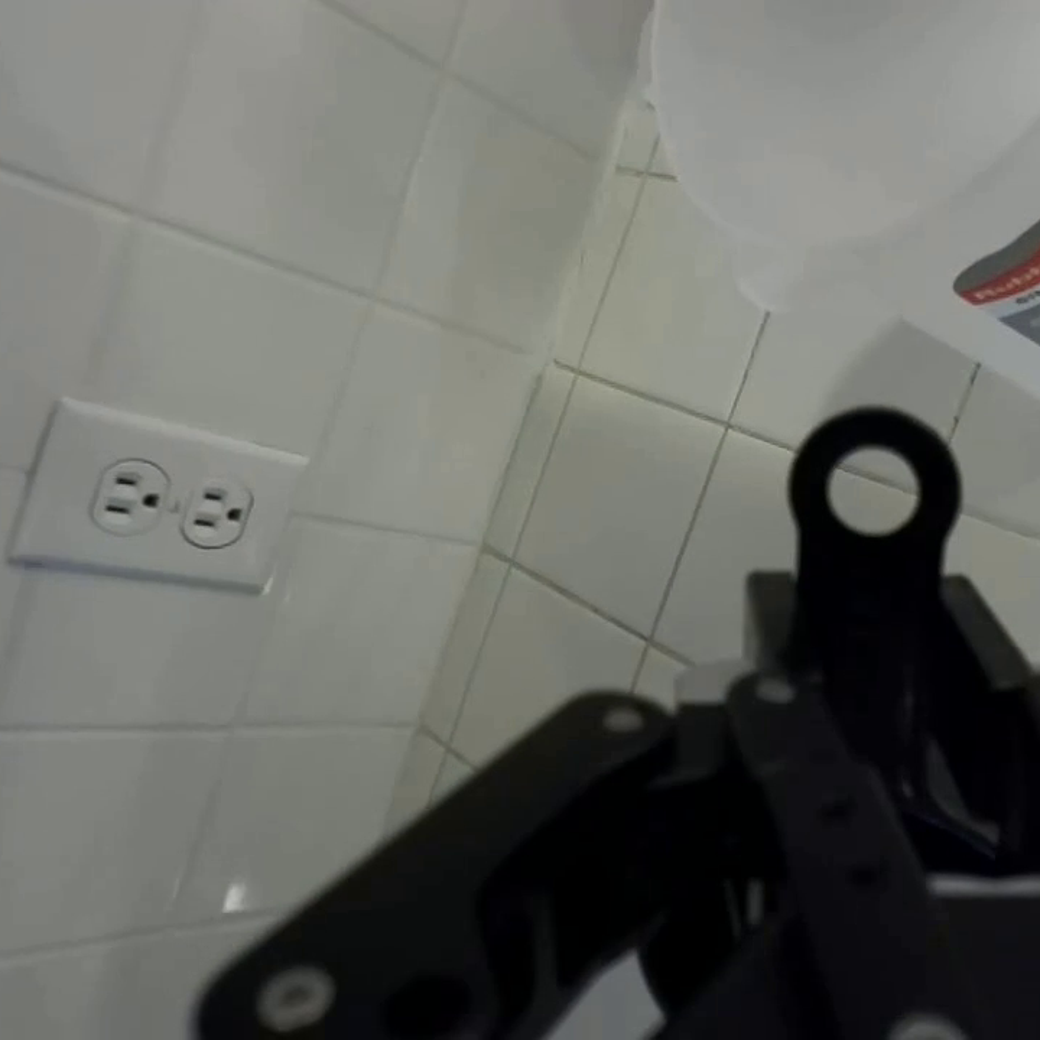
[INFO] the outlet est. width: 70 mm
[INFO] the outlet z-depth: 464 mm
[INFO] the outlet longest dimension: 111 mm
